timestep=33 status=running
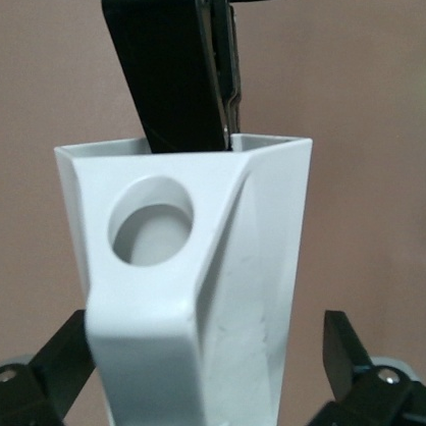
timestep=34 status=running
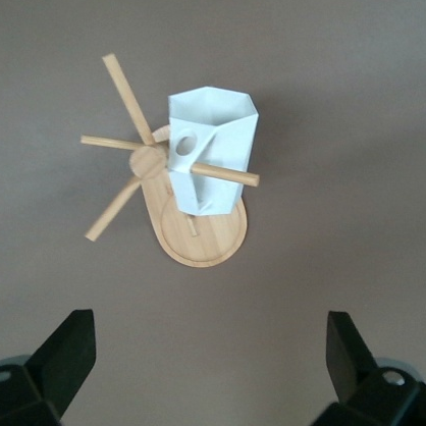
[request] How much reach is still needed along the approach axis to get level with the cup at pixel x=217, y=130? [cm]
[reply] 16.7
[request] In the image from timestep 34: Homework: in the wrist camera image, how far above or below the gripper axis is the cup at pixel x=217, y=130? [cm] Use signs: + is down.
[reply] -9.3
